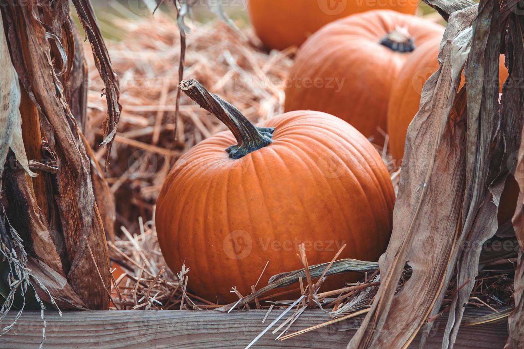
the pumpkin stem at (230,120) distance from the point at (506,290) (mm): 337
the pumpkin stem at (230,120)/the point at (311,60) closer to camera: pumpkin stem at (230,120)
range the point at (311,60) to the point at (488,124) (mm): 569
